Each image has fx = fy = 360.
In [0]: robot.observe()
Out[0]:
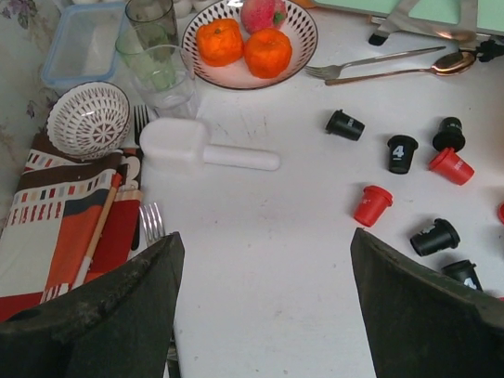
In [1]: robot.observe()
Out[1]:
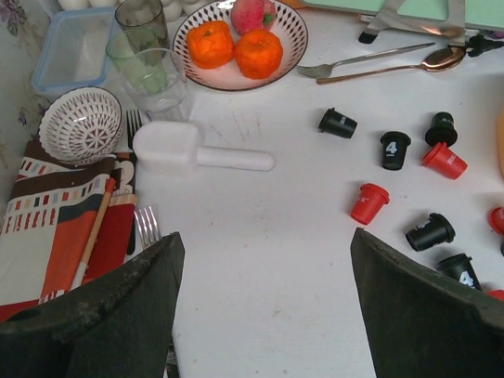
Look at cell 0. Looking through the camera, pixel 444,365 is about 8.1 cm away.
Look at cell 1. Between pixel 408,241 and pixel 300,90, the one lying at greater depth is pixel 300,90.
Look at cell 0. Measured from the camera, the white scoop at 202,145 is 46.8 cm away.
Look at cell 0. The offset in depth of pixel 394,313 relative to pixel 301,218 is -33.9 cm.
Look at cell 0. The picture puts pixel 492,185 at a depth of 44.7 cm.
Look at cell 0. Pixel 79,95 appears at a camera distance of 49.1 cm.
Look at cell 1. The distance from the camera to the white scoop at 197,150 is 47.3 cm.
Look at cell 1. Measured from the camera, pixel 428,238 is 39.5 cm away.
